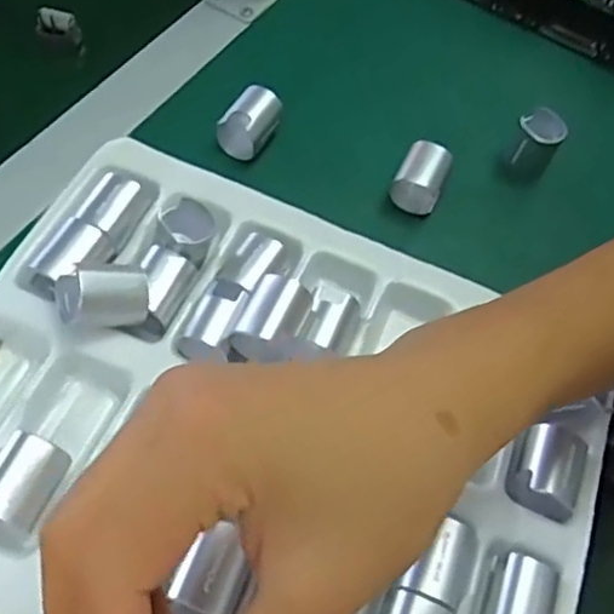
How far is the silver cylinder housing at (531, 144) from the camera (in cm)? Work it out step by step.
Edge pixels: (554, 110), (509, 176)
Real size: about 5.3 cm
Size in the image = sqrt((554 - 509)^2 + (176 - 110)^2) = 80 px
Focal length: about 720 px
Depth = focal length * real size / size in the image = 720 * 5.3 / 80 = 47.7 cm
